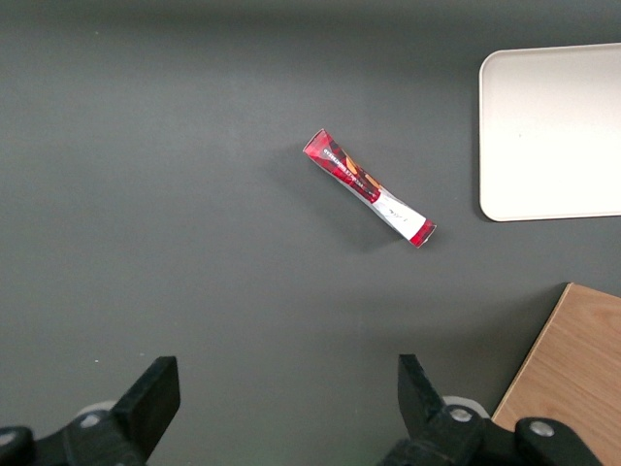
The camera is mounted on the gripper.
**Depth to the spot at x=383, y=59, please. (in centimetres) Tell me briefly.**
Roughly 59.4 cm from the viewpoint.

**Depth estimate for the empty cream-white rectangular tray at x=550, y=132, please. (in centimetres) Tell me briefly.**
It's roughly 59.8 cm from the lens.

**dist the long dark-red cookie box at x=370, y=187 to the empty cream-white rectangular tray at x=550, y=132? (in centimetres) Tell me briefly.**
I get 33.2 cm.

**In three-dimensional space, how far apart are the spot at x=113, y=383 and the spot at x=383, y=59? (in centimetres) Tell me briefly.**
It's about 72.7 cm.

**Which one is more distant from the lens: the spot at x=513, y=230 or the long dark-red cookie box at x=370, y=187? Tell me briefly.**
The spot at x=513, y=230 is farther.

